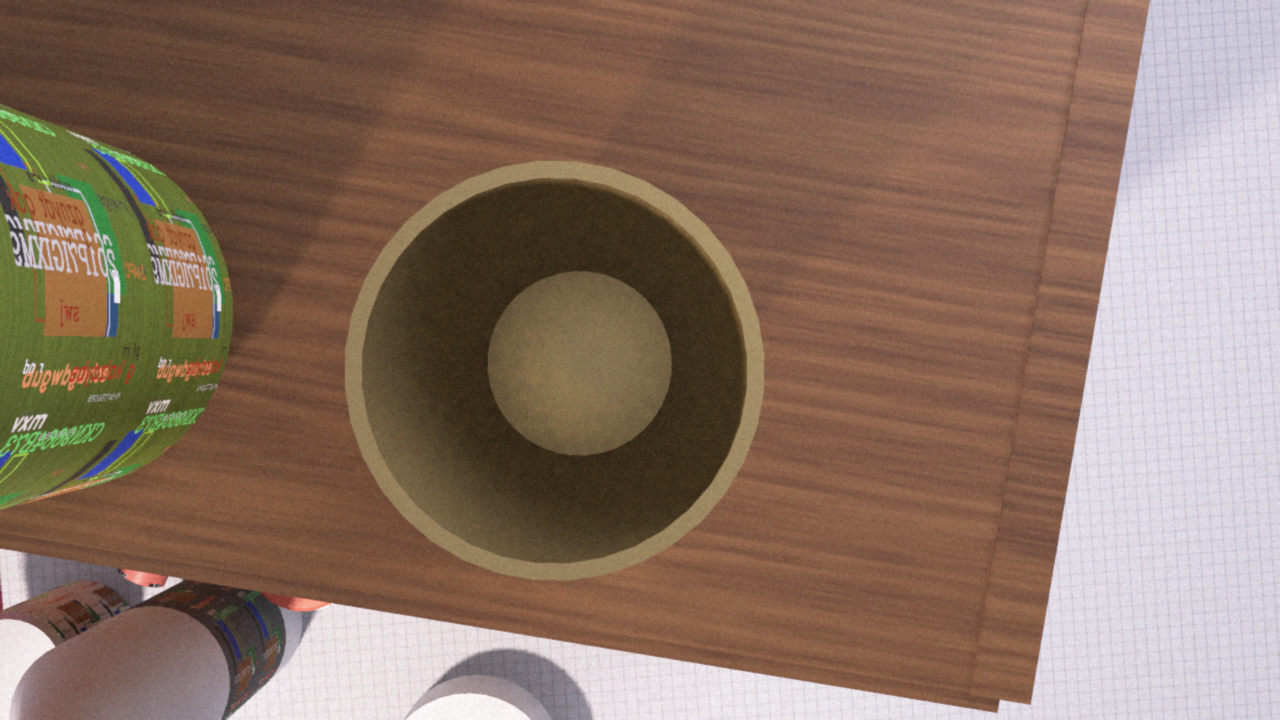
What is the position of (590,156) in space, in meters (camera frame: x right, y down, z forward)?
(-0.012, -0.051, 0.317)

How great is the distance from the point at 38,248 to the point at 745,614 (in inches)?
7.26

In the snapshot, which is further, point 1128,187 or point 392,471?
point 1128,187

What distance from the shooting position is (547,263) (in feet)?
0.98

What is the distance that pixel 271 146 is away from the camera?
31.7 cm

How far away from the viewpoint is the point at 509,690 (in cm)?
86.1

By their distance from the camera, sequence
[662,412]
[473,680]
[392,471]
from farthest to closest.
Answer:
[473,680]
[662,412]
[392,471]

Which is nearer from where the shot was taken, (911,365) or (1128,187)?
(911,365)

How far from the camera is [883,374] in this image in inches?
12.51

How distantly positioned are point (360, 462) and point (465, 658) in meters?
0.59

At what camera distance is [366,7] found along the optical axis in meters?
0.32

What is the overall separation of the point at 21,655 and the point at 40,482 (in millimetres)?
603

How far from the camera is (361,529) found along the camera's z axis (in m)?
0.32

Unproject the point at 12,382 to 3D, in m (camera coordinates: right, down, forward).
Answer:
(-0.102, 0.004, 0.207)

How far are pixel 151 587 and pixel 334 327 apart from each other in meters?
0.64

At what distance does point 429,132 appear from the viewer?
317 mm

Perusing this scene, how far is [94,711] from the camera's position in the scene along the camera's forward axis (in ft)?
2.00

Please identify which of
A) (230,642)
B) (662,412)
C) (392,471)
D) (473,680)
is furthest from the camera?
(473,680)

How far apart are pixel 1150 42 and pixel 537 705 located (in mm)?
621

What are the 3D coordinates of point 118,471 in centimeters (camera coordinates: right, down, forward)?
(-12.1, 2.6, 29.6)

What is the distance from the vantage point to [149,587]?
0.88m

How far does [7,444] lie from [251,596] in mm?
628

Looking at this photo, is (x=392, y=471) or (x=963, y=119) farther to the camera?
(x=963, y=119)
